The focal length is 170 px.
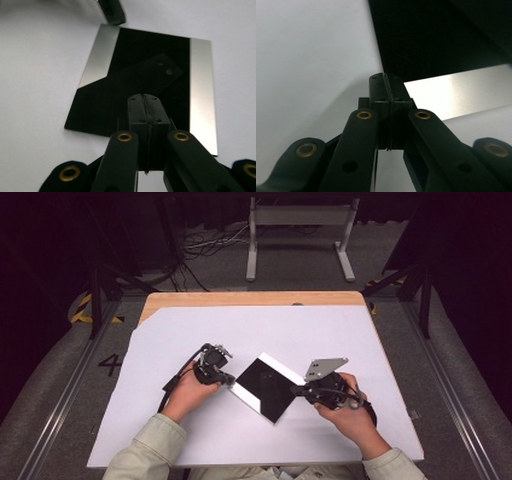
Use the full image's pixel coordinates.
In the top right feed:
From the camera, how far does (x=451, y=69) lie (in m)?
0.126

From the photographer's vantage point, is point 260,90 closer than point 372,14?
Yes

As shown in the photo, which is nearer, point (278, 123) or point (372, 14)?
point (278, 123)

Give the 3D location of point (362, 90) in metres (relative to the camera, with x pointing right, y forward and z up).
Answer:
(-0.014, 0.109, 0.003)

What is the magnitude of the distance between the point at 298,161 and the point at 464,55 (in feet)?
0.415

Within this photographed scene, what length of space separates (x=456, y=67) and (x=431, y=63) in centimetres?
1.9

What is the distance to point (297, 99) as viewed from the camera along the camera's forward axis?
0.098 metres

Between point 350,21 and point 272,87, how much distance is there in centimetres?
6.4

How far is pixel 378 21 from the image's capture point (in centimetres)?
11.7

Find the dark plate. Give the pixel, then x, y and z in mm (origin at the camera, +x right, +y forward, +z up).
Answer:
(443,39), at (43, 128, 41)

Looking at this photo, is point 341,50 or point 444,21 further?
point 444,21

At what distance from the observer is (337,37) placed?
0.359ft

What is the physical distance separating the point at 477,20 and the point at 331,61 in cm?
11.4

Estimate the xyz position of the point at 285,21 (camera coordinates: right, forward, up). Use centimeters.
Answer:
(-6.1, 10.3, 4.6)

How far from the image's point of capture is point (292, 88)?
0.099 m

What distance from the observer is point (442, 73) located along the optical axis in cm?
12.4

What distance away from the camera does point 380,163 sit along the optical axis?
10.5cm

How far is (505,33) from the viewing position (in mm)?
141
